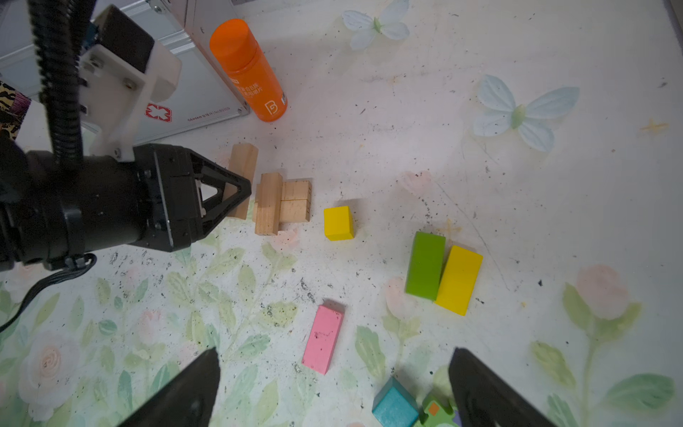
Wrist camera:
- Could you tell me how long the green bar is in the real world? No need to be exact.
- 2 inches
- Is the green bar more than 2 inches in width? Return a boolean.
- false
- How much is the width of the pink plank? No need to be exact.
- 1 inch
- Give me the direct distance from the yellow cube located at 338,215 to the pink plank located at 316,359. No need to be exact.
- 6 inches
